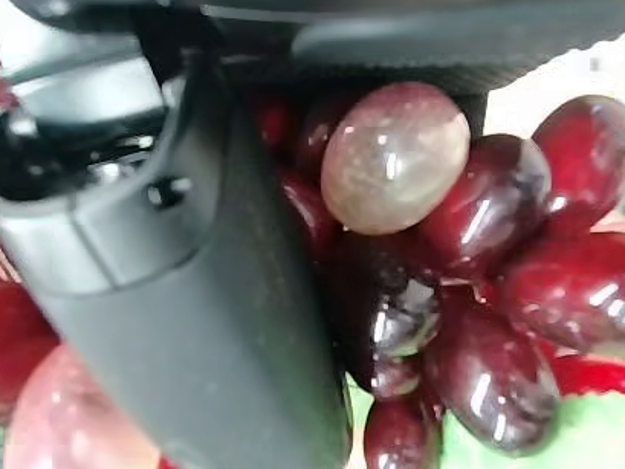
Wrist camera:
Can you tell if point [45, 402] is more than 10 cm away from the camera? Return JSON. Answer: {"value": false}
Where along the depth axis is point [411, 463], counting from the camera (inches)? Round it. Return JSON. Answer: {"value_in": 4}
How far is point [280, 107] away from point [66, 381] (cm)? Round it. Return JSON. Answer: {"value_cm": 6}
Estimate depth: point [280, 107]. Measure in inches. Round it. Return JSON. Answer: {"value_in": 3}
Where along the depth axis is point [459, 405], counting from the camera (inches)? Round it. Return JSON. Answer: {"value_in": 3}
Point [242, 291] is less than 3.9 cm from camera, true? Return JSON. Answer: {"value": false}
